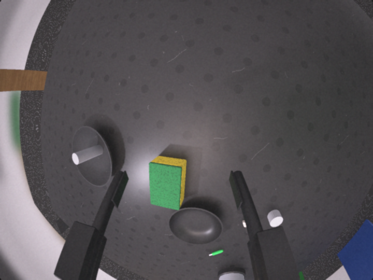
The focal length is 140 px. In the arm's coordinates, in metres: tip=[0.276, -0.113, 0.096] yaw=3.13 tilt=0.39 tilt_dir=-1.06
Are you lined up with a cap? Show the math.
Cap: pixel (275, 218)
Spot straight below the gripper: (196, 145)
Gap right in the image ≈ 0.167 m
Gap up in the image ≈ -0.139 m
Image right, in the arm's axes = (cos(yaw), sin(yaw)) = (cos(3.13), sin(3.13)) = (-1.000, 0.012)
Image up, in the arm's axes = (-sin(yaw), cos(yaw)) = (-0.012, -1.000)
Move = gap right × image right + gap up × image up = 0.167 × (-1.000, 0.012) + (-0.139) × (-0.012, -1.000) = (-0.165, 0.141) m
Target = tip + move = (0.276, -0.113) + (-0.165, 0.141) = (0.111, 0.028) m
Length of the move = √((-0.165)² + 0.141²) = 0.217 m
Lined up (within 0.02 m)? 0.217 ≥ 0.02, so no
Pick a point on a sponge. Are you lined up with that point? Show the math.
Sponge: pixel (167, 182)
Spot straight below the gripper: (196, 145)
Gap right in the image ≈ -0.041 m
Gap up in the image ≈ -0.054 m
Image right, in the arm's axes = (cos(yaw), sin(yaw)) = (cos(3.13), sin(3.13)) = (-1.000, 0.012)
Image up, in the arm's axes = (-sin(yaw), cos(yaw)) = (-0.012, -1.000)
Move = gap right × image right + gap up × image up = -0.041 × (-1.000, 0.012) + (-0.054) × (-0.012, -1.000) = (0.042, 0.054) m
Target = tip + move = (0.276, -0.113) + (0.042, 0.054) = (0.318, -0.059) m
Length of the move = √(0.042² + 0.054²) = 0.068 m
Lined up (within 0.02 m)? 0.068 ≥ 0.02, so no
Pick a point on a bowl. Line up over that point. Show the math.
Bowl: pixel (195, 225)
Spot straight below the gripper: (196, 145)
Gap right in the image ≈ 0.002 m
Gap up in the image ≈ -0.183 m
Image right, in the arm's axes = (cos(yaw), sin(yaw)) = (cos(3.13), sin(3.13)) = (-1.000, 0.012)
Image up, in the arm's axes = (-sin(yaw), cos(yaw)) = (-0.012, -1.000)
Move = gap right × image right + gap up × image up = 0.002 × (-1.000, 0.012) + (-0.183) × (-0.012, -1.000) = (0.000, 0.183) m
Target = tip + move = (0.276, -0.113) + (0.000, 0.183) = (0.276, 0.070) m
Length of the move = √(0.000² + 0.183²) = 0.183 m
Lined up to begin with (within 0.02 m)? 0.183 ≥ 0.02, so no
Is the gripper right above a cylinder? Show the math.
Cylinder: pixel (87, 154)
Spot straight below the gripper: (196, 145)
Gap right in the image ≈ -0.212 m
Gap up in the image ≈ -0.015 m
Image right, in the arm's axes = (cos(yaw), sin(yaw)) = (cos(3.13), sin(3.13)) = (-1.000, 0.012)
Image up, in the arm's axes = (-sin(yaw), cos(yaw)) = (-0.012, -1.000)
Move = gap right × image right + gap up × image up = -0.212 × (-1.000, 0.012) + (-0.015) × (-0.012, -1.000) = (0.212, 0.012) m
Target = tip + move = (0.276, -0.113) + (0.212, 0.012) = (0.488, -0.101) m
Length of the move = √(0.212² + 0.012²) = 0.212 m
Lined up (within 0.02 m)? 0.212 ≥ 0.02, so no
